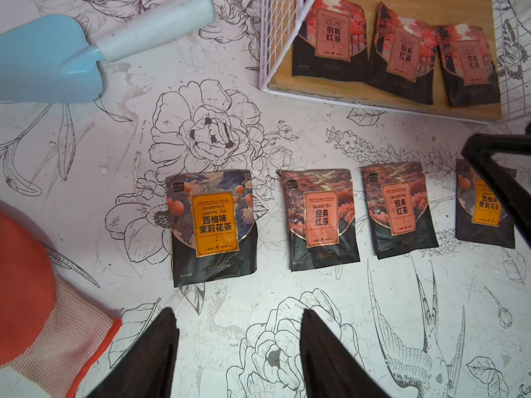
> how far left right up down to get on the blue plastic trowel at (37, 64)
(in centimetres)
16.4 to the left, 9.5 up
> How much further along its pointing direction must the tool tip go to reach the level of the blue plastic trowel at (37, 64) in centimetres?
14.4
